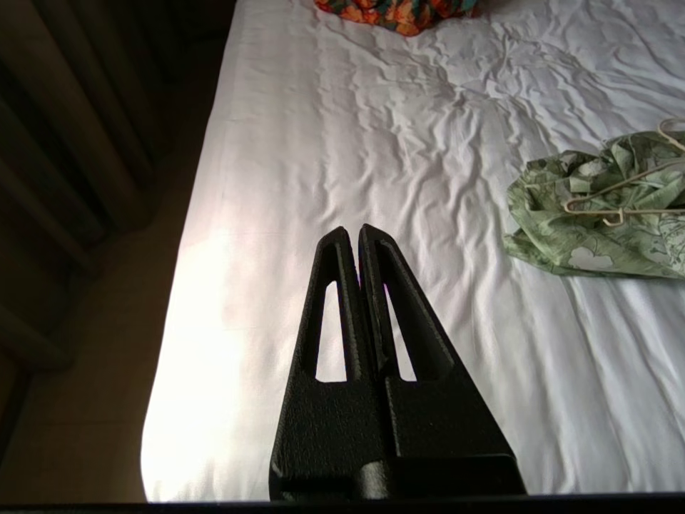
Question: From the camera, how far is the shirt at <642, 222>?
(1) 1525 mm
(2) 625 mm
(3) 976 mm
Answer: (2) 625 mm

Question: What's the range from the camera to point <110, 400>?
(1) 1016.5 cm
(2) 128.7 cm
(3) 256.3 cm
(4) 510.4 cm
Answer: (2) 128.7 cm

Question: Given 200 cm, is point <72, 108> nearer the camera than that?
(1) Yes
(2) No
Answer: (1) Yes

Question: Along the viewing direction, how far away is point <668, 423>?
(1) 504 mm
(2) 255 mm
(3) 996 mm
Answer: (1) 504 mm

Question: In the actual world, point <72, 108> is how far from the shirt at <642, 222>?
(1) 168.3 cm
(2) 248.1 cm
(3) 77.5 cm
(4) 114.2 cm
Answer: (4) 114.2 cm

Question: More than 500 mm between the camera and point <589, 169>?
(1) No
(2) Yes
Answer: (2) Yes

